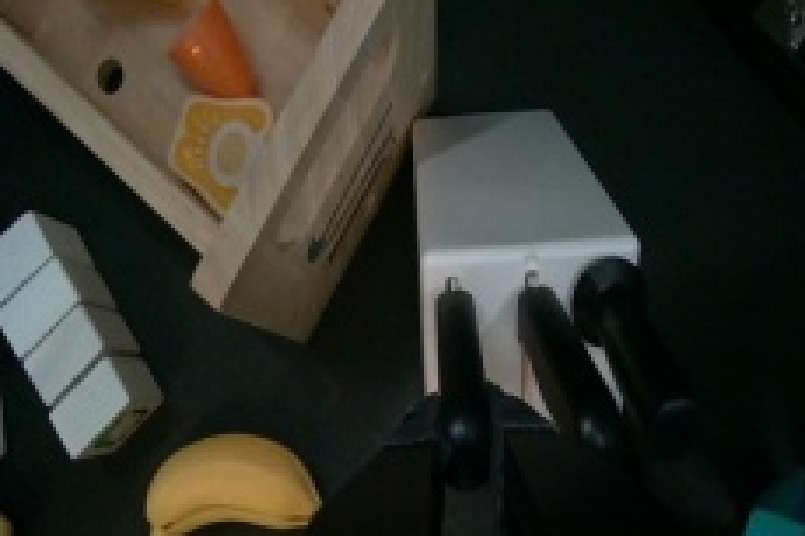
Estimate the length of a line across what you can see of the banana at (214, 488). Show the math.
True span ≈ 8.1 cm
Edge pixels: (147, 502), (305, 471)
Span in pixels = √((305 - 147)² + (502 - 471)²) = 161 px
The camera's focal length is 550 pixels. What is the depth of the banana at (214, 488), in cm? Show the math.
Distance from the camera = focal length × true span / span in pixels = 550 × 8.1 / 161 = 27.7 cm
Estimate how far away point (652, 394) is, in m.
0.135
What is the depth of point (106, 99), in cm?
29.8
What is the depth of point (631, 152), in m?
0.310
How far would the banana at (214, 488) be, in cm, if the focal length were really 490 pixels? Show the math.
Distance from the camera = focal length × true span / span in pixels = 490 × 8.1 / 161 = 24.7 cm
